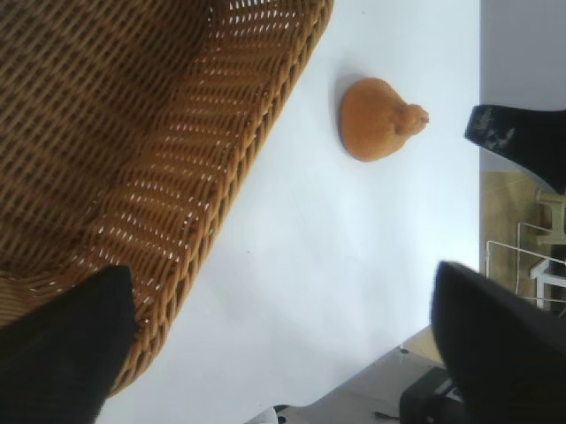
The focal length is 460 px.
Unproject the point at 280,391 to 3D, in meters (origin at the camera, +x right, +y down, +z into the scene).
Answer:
(-0.008, 0.186, 0.444)

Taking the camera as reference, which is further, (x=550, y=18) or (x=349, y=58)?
(x=550, y=18)

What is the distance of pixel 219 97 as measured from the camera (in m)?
0.290

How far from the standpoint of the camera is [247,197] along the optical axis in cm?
39.2

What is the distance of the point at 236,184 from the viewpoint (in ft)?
0.822

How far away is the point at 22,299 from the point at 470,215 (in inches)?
25.50

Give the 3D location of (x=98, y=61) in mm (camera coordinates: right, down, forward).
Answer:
(-112, -82, 271)

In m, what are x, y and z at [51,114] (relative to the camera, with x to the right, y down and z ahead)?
(-0.132, -0.048, 0.257)

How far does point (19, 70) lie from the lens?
24.4 cm

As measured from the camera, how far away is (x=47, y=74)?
0.253m

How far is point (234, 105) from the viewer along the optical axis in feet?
0.914

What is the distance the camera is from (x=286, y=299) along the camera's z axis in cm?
43.9

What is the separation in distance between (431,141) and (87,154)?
45.7 centimetres

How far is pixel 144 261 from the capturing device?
249 millimetres

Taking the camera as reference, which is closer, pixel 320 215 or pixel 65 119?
pixel 65 119

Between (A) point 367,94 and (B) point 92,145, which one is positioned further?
(A) point 367,94

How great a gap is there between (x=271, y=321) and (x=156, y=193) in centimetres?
20.3

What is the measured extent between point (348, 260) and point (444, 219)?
0.227 metres

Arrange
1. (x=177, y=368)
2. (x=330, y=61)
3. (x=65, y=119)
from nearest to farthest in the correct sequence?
(x=65, y=119) < (x=177, y=368) < (x=330, y=61)

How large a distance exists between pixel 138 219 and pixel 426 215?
0.446m

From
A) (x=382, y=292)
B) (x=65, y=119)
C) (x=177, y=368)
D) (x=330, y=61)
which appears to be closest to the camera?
(x=65, y=119)

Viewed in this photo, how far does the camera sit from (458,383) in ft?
0.339

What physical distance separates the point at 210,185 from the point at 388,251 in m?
0.356
